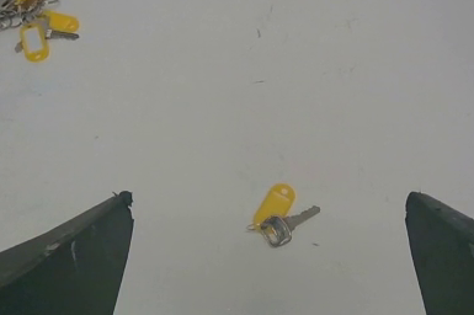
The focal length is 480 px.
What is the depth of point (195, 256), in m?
0.366
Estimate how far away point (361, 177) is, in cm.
41.7
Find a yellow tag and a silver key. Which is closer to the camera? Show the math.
Yellow tag: pixel (31, 33), depth ≈ 48.5 cm
Silver key: pixel (277, 228), depth ≈ 38.2 cm
Compare the depths: 38.2 < 48.5
Closer: silver key
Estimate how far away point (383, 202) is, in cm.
40.4
